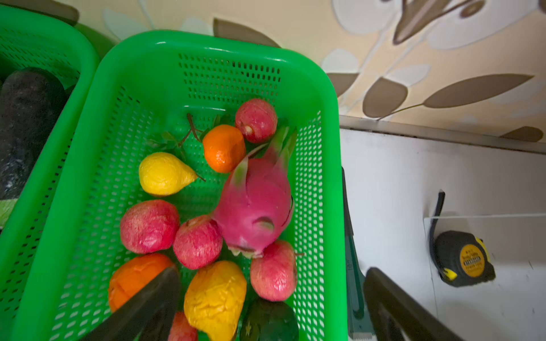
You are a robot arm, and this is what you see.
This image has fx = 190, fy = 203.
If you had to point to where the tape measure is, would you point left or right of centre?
Right.

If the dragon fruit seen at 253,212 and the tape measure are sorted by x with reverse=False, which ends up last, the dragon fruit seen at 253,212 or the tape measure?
The tape measure.

